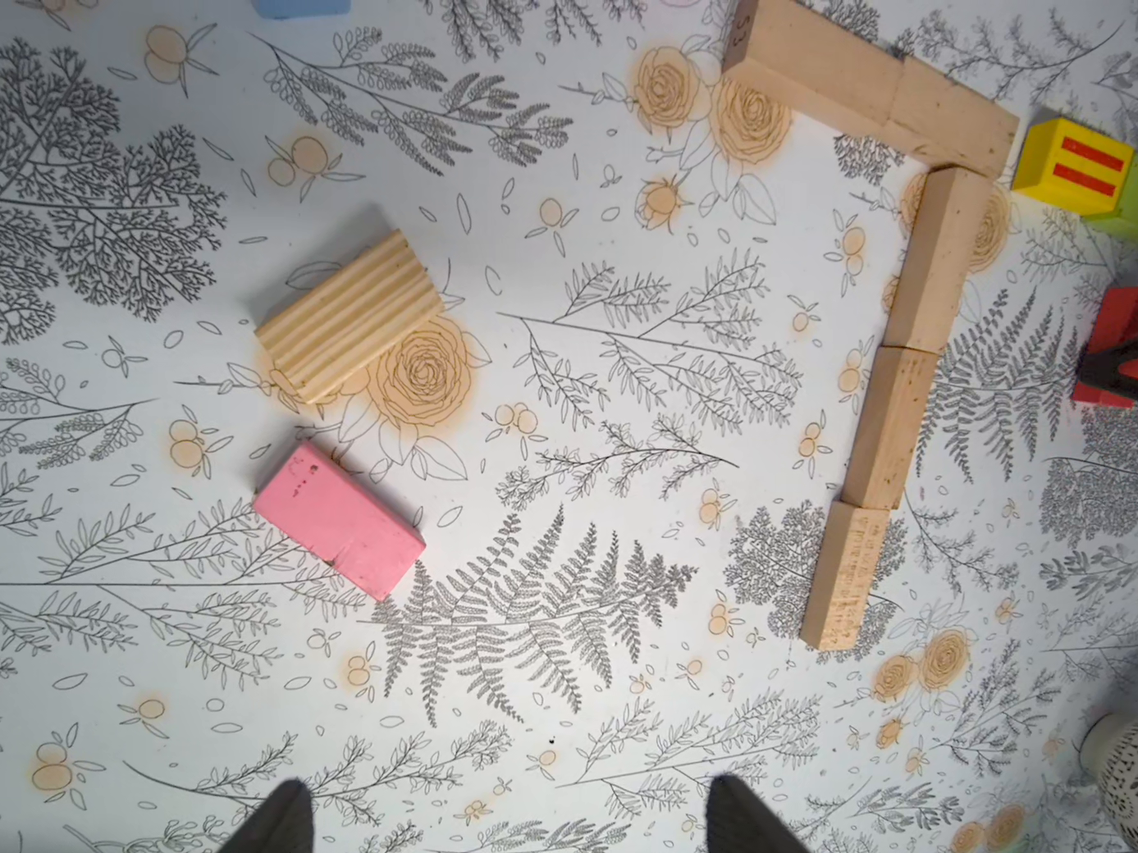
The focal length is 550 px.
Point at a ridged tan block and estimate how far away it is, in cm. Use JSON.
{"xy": [359, 312], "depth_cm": 19.3}
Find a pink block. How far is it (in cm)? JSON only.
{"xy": [310, 500], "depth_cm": 20.4}
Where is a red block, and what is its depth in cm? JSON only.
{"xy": [1131, 312], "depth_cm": 30.6}
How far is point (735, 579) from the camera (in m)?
0.286
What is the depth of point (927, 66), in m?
0.233
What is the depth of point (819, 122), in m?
0.239
